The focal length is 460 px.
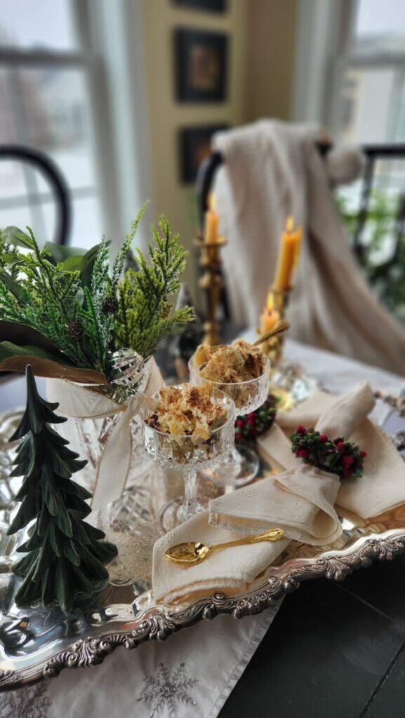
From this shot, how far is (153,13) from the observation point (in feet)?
5.48

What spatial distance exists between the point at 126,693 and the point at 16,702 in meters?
0.10

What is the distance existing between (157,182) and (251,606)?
1.80 meters

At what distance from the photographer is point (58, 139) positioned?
179 centimetres

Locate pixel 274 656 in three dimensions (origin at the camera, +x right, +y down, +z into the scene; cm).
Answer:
(7, 28, 44)

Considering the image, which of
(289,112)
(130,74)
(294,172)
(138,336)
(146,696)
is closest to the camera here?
(146,696)

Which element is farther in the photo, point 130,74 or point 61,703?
point 130,74

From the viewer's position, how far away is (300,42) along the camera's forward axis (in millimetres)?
1858

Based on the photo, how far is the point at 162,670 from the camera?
1.43ft

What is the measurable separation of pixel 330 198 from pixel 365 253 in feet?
2.30

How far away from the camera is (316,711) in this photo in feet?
1.32

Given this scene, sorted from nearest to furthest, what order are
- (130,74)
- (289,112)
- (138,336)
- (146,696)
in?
(146,696)
(138,336)
(130,74)
(289,112)

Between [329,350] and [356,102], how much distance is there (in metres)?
1.29

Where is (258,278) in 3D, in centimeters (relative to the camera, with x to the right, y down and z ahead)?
(17, -24, 136)

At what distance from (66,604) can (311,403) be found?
0.45 metres

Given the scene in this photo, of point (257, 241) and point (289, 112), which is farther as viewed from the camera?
point (289, 112)

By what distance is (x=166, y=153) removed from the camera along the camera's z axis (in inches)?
75.9

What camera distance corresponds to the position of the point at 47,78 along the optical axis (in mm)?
1668

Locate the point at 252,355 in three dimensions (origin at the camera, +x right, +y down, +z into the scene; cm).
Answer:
(6, 0, 57)

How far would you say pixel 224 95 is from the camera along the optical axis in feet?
6.74

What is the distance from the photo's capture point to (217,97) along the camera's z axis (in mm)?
2021

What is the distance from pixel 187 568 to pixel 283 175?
44.7 inches

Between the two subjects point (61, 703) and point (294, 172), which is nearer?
point (61, 703)
